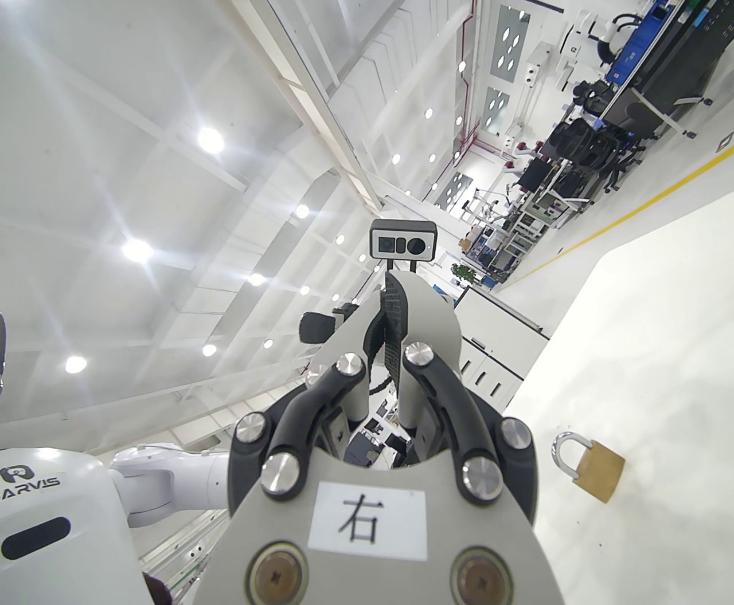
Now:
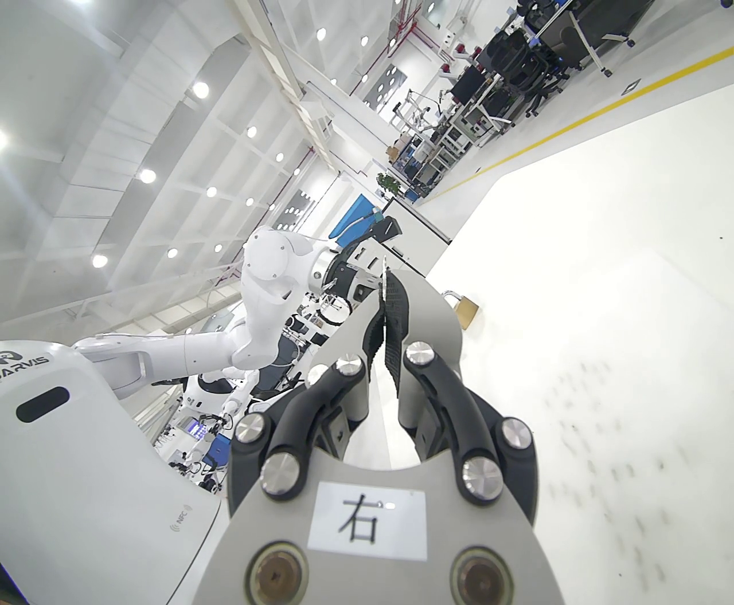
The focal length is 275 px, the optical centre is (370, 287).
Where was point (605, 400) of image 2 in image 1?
out of view
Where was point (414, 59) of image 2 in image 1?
[478, 164]
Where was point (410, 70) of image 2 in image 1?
[475, 174]
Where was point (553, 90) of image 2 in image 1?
[631, 163]
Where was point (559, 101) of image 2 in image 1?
[640, 172]
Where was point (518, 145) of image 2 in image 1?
[603, 221]
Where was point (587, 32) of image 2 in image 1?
[656, 102]
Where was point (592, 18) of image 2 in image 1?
[658, 87]
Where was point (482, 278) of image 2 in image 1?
[623, 403]
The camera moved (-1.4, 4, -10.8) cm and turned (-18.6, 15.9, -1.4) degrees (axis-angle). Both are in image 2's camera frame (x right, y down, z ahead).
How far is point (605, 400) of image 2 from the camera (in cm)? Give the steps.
Match in image 1: out of view, so can't triangulate
Estimated depth ≈ 18.9 cm
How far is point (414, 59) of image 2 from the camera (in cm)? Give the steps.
Match in image 1: (478, 164)
Lens distortion: too large to triangulate
Estimated depth ≈ 588.7 cm
